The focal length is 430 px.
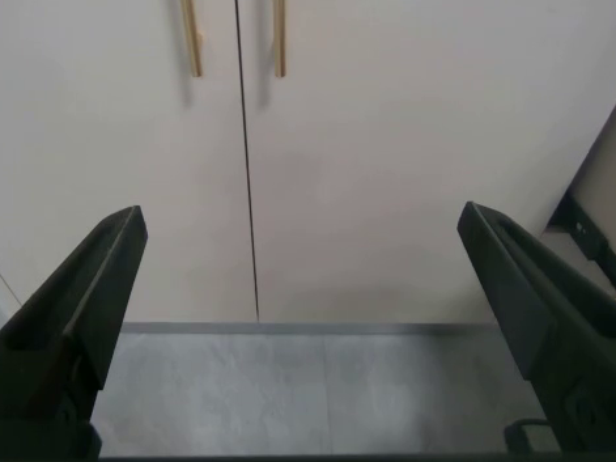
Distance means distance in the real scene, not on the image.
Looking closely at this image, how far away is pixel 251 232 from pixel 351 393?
0.369 meters

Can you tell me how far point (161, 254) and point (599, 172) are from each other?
53.1 cm

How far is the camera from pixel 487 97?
42.7 centimetres

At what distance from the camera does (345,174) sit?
48.1 centimetres

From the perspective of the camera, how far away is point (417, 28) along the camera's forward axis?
1.230ft

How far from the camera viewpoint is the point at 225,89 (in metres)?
0.399

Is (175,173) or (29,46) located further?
(175,173)

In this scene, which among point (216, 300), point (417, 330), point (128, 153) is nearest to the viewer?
point (128, 153)

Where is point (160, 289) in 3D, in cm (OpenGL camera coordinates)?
(-21.8, -8.6, -60.5)

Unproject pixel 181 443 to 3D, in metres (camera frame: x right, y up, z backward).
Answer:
(-0.203, -0.338, -0.654)

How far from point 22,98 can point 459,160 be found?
17.78 inches

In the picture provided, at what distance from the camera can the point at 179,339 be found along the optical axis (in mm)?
786

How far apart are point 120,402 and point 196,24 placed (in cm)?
61.6

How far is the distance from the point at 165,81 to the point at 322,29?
0.150 meters

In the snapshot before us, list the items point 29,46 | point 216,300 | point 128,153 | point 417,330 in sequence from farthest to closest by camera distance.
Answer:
point 417,330 > point 216,300 > point 128,153 > point 29,46

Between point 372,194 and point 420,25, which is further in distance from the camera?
point 372,194

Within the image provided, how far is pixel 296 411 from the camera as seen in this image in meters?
0.704

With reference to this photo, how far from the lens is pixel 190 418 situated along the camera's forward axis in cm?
68.4

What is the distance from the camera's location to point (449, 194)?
51.2 cm

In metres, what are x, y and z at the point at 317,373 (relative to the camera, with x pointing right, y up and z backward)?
(0.014, -0.253, -0.754)

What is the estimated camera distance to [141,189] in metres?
0.473

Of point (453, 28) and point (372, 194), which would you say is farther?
point (372, 194)

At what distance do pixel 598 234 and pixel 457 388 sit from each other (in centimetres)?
37.4
